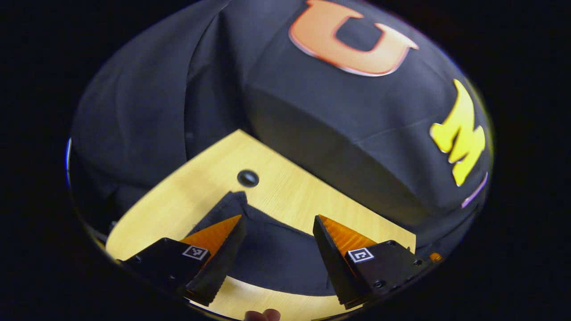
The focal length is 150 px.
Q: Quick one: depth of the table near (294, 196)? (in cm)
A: 36.4cm
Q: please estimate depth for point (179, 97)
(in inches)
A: 13.5in
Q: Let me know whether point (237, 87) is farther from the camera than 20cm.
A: Yes
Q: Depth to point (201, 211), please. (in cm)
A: 23.8cm
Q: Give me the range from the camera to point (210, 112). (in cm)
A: 45.9cm
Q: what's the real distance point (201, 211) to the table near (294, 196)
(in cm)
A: 23.0cm
